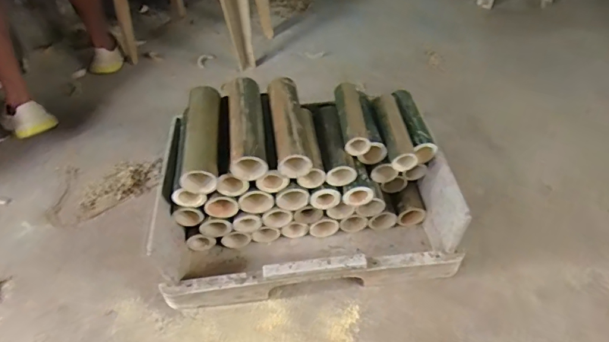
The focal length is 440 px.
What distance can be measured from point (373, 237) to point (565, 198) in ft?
1.653

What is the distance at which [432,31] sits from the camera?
5.315ft

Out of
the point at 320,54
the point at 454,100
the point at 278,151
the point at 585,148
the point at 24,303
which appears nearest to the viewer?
the point at 278,151

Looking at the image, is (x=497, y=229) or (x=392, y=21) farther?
(x=392, y=21)

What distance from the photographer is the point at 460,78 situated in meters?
1.469

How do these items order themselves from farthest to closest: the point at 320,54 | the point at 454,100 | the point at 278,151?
the point at 320,54
the point at 454,100
the point at 278,151

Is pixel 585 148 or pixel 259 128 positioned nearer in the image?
pixel 259 128

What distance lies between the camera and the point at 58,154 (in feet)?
3.997

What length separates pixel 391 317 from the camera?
879 mm

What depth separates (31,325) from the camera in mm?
915

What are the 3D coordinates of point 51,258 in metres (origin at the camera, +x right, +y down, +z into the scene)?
(-0.574, 0.199, 1.009)

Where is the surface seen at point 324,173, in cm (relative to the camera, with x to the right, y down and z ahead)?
(3.9, 0.5, 86.9)

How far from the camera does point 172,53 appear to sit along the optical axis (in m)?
1.544

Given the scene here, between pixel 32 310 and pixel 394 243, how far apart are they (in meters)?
0.787

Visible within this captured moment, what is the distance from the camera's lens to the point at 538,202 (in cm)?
108.2

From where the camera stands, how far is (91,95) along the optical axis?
1405 millimetres

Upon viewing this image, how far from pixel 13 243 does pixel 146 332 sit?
421 mm

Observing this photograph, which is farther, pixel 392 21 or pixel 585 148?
pixel 392 21

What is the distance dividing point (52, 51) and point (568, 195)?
1734mm

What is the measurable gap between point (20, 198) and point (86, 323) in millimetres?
422

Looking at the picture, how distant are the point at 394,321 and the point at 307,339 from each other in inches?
6.89

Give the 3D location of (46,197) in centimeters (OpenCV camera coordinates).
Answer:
(-64.8, 6.7, 111.8)

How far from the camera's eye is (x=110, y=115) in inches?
55.32
